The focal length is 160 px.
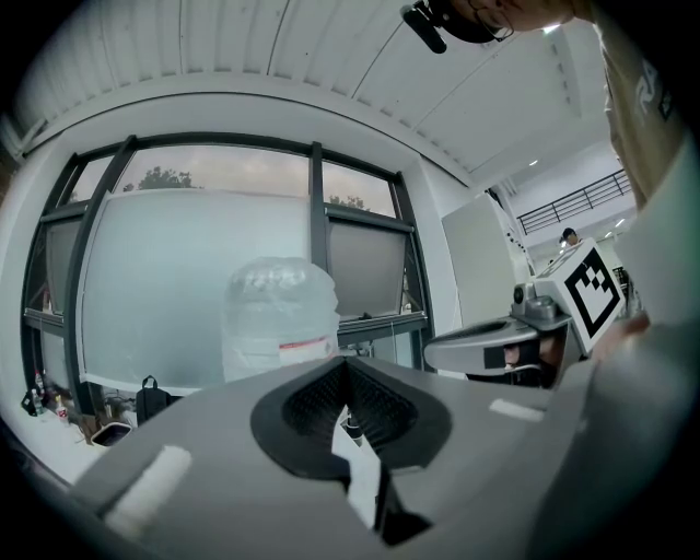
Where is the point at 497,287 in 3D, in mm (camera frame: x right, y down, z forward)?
(957, 68, 824)

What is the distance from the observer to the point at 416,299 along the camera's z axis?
1.35 metres

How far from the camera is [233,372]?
24.6 centimetres

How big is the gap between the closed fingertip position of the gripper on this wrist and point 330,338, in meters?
0.25

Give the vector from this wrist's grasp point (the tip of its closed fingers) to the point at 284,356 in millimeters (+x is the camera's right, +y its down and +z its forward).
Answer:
(-112, 85, 150)

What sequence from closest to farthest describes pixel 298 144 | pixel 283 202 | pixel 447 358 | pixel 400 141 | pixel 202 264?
pixel 447 358 → pixel 202 264 → pixel 283 202 → pixel 298 144 → pixel 400 141

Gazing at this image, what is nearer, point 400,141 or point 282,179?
point 282,179

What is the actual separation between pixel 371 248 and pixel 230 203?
3.415 ft

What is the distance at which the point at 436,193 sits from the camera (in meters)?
1.31

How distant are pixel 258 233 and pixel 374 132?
4.220 ft

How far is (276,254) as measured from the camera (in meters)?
0.92

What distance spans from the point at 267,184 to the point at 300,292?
1.08 m

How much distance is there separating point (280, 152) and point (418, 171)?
1.27 m

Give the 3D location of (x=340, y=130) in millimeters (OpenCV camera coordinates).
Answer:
(-37, -1202, 1097)

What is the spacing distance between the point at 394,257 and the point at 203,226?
139.3 centimetres

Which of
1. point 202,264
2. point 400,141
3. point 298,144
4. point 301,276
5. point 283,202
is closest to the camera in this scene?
point 301,276

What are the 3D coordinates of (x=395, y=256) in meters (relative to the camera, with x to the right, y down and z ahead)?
(0.433, -0.173, 1.386)

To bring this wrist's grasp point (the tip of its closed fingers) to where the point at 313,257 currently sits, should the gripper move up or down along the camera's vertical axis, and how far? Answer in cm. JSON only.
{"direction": "up", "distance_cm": 16.3}

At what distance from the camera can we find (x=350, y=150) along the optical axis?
1.30m

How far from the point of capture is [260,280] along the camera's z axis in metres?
0.28

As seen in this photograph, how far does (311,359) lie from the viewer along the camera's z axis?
28.6 centimetres

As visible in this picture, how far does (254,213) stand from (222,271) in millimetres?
402

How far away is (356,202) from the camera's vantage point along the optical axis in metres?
1.36

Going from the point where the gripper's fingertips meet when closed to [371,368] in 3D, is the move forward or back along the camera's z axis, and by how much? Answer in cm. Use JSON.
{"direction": "back", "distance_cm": 2.6}

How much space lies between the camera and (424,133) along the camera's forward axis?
1367 millimetres

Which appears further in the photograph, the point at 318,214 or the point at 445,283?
the point at 445,283

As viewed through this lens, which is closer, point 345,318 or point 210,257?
point 210,257
